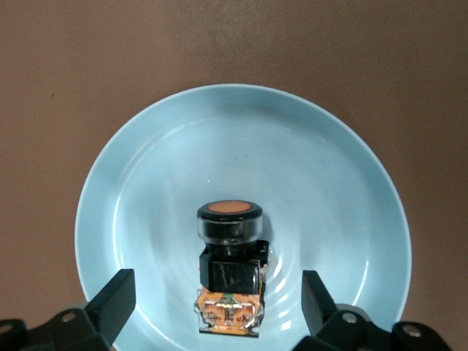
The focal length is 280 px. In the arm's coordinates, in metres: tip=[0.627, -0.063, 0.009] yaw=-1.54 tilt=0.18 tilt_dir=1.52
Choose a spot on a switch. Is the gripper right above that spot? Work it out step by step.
Switch: pixel (229, 270)
Spot straight below the gripper: (218, 285)
Gap right in the image ≈ 0.011 m
Gap up in the image ≈ 0.017 m
Image right, in the arm's axes = (cos(yaw), sin(yaw)) = (cos(-1.54), sin(-1.54)) = (0.031, -1.000)
Image up, in the arm's axes = (-sin(yaw), cos(yaw)) = (1.000, 0.031)
Move = gap right × image right + gap up × image up = 0.011 × (0.031, -1.000) + 0.017 × (1.000, 0.031) = (0.017, -0.010) m
Goal = tip + move = (0.627, -0.063) + (0.017, -0.010) = (0.644, -0.073) m
Length of the move = √(0.017² + (-0.010)²) = 0.01972 m
Lined up (within 0.02 m)? 0.01972 < 0.02, so yes
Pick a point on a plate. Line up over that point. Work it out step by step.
Plate: pixel (146, 160)
Spot straight below the gripper: (218, 285)
Gap right in the image ≈ -0.044 m
Gap up in the image ≈ 0.072 m
Image right, in the arm's axes = (cos(yaw), sin(yaw)) = (cos(-1.54), sin(-1.54)) = (0.031, -1.000)
Image up, in the arm's axes = (-sin(yaw), cos(yaw)) = (1.000, 0.031)
Move = gap right × image right + gap up × image up = -0.044 × (0.031, -1.000) + 0.072 × (1.000, 0.031) = (0.071, 0.046) m
Goal = tip + move = (0.627, -0.063) + (0.071, 0.046) = (0.698, -0.017) m
Length of the move = √(0.071² + 0.046²) = 0.085 m
Already lined up (within 0.02 m)? 0.085 ≥ 0.02, so no
